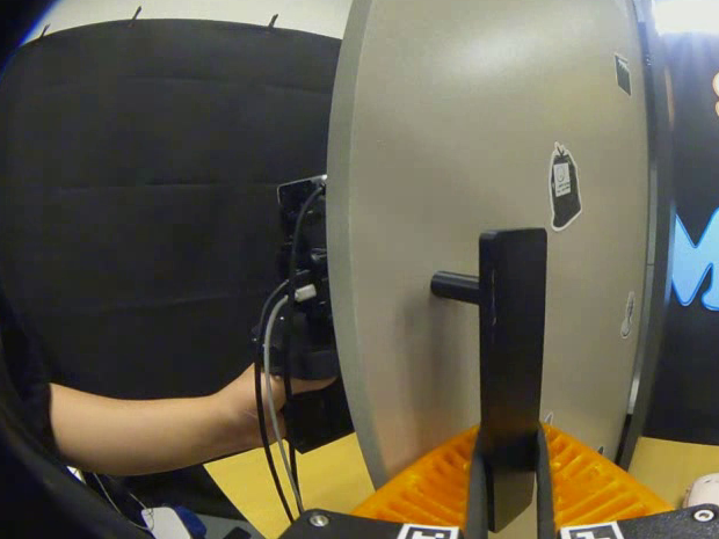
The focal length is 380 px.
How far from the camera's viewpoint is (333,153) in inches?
4.42

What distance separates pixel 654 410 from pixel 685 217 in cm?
59.4

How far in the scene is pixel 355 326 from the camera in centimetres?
11.5

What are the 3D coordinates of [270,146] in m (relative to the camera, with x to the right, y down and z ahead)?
(-0.260, -0.351, 0.928)

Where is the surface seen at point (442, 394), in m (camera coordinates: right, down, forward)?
(0.029, 0.055, 0.135)

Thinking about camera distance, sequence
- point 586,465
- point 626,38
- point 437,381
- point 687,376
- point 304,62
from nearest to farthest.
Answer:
point 586,465 → point 437,381 → point 626,38 → point 687,376 → point 304,62

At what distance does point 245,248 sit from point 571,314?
864mm

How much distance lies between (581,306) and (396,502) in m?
0.20

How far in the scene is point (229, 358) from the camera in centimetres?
96.1

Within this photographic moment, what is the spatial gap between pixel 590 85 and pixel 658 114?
6.30 inches

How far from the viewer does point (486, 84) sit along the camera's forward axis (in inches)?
5.32

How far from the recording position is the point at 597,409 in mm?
266

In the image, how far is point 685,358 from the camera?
614 millimetres

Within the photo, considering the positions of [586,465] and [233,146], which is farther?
[233,146]

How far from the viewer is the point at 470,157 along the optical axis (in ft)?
0.44

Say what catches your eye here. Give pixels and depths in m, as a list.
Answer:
- open cabinet door (460, 182): 0.134 m

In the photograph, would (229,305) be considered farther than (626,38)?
Yes

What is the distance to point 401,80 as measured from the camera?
0.370ft
